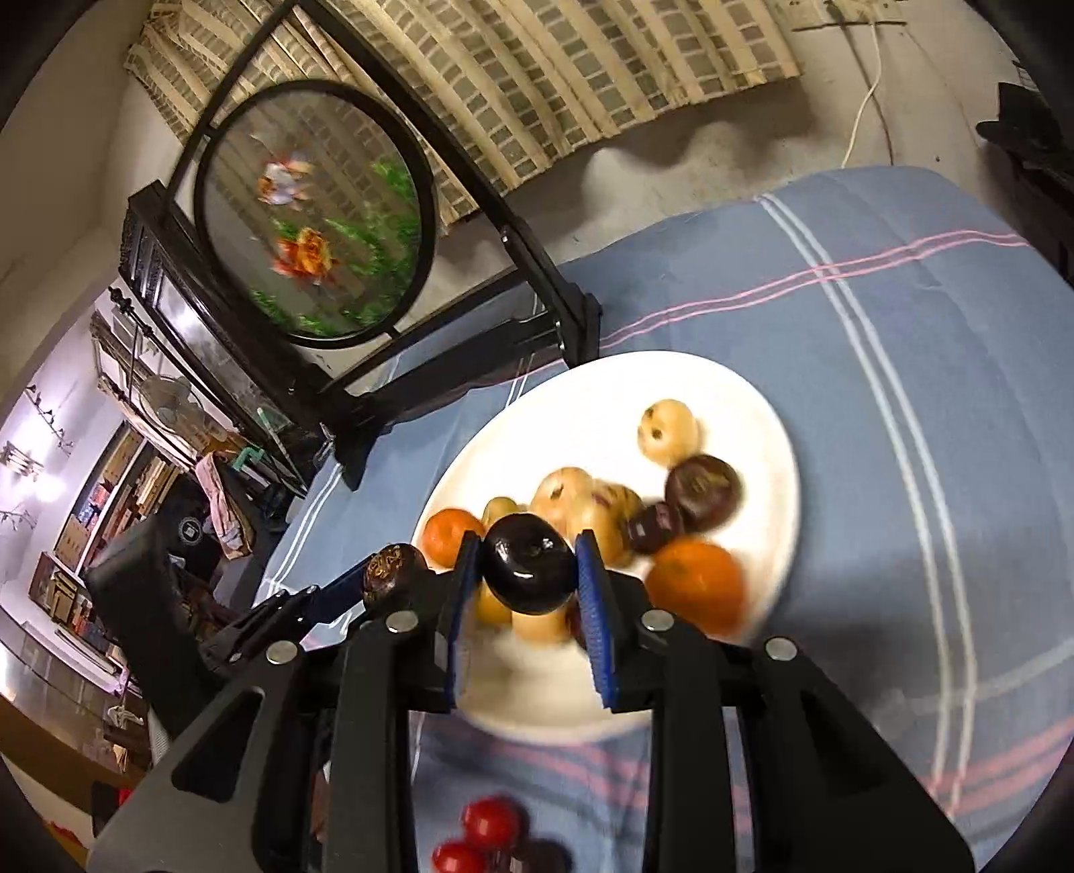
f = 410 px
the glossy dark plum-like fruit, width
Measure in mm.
32 mm
